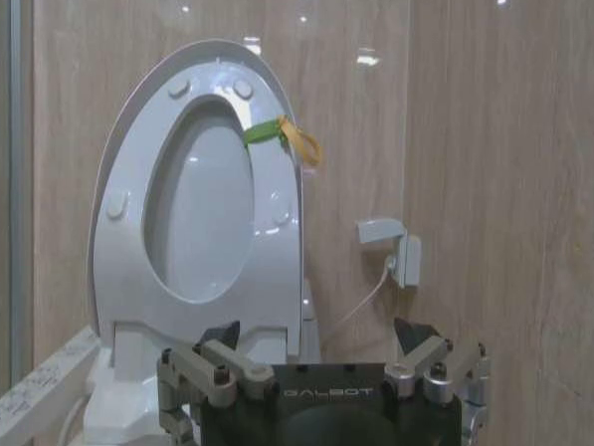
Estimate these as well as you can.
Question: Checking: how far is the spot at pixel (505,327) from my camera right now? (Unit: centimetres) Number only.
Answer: 46.4

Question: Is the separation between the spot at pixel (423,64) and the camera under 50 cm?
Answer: no

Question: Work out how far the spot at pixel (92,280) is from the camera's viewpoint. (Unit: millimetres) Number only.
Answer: 599

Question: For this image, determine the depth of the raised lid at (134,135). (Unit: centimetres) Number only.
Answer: 64.3

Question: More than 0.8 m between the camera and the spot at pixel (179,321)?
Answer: no

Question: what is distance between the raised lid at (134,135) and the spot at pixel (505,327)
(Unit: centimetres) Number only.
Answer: 70.1

